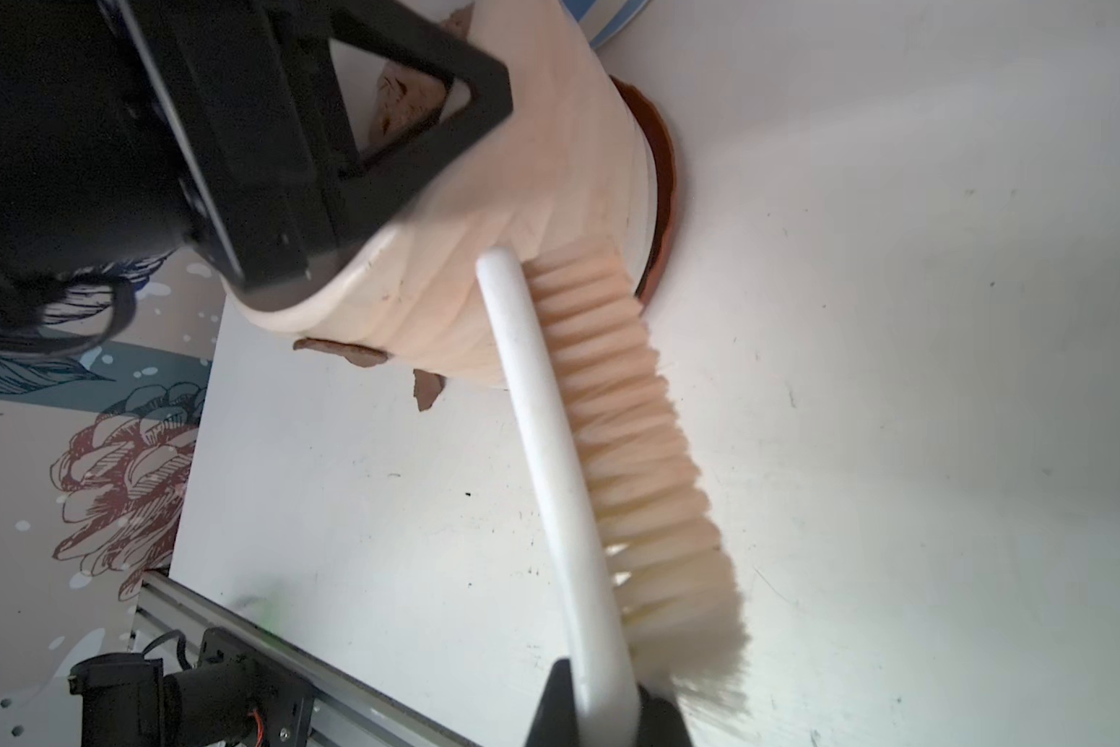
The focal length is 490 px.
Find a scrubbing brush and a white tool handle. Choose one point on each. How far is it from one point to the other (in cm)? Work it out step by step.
Scrubbing brush: at (547, 313), depth ≈ 10.0 cm
White tool handle: at (600, 662), depth ≈ 7.6 cm
Gap across the image ≈ 5.6 cm
Depth gap = 10.0 - 7.6 = 2.4 cm
Straight-line distance = √(gap across the image² + depth gap²) = √(5.6² + 2.4²) = 6.1 cm
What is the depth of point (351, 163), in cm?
13.0
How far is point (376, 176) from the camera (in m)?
0.136
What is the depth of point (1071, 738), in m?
0.189
